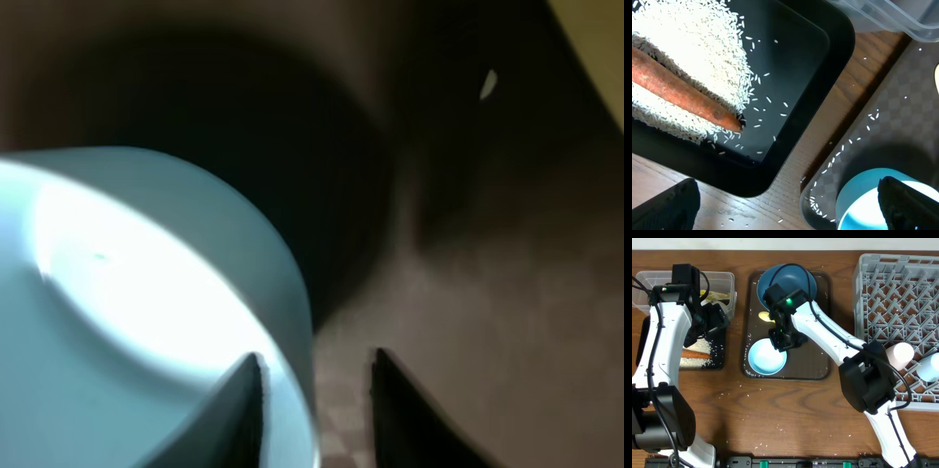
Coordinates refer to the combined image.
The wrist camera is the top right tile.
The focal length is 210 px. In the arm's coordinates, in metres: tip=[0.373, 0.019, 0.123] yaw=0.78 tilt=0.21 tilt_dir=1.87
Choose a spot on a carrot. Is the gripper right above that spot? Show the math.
Carrot: pixel (670, 87)
Where the gripper would land: (773, 115)
Offset right in the picture ≈ -0.091 m
Offset up in the picture ≈ 0.033 m
Picture right, in the arm's axes = (cos(yaw), sin(yaw)) = (cos(0.78), sin(0.78)) = (0.711, 0.703)
Picture up, in the arm's axes = (-sin(yaw), cos(yaw)) = (-0.703, 0.711)
Move = offset right × picture right + offset up × picture up = -0.091 × (0.711, 0.703) + 0.033 × (-0.703, 0.711) = (-0.088, -0.041) m
Goal = tip + move = (0.373, 0.019) + (-0.088, -0.041) = (0.285, -0.022) m
Distance to move = √((-0.088)² + (-0.041)²) = 0.097 m
Lined up (within 0.02 m)? 0.097 ≥ 0.02, so no
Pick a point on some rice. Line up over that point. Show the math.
Rice: pixel (696, 45)
Where the gripper would land: (773, 115)
Offset right in the picture ≈ -0.072 m
Offset up in the picture ≈ 0.070 m
Picture right, in the arm's axes = (cos(yaw), sin(yaw)) = (cos(0.78), sin(0.78)) = (0.711, 0.703)
Picture up, in the arm's axes = (-sin(yaw), cos(yaw)) = (-0.703, 0.711)
Move = offset right × picture right + offset up × picture up = -0.072 × (0.711, 0.703) + 0.070 × (-0.703, 0.711) = (-0.100, -0.001) m
Goal = tip + move = (0.373, 0.019) + (-0.100, -0.001) = (0.273, 0.018) m
Distance to move = √((-0.100)² + (-0.001)²) = 0.100 m
Lined up already (within 0.02 m)? 0.100 ≥ 0.02, so no
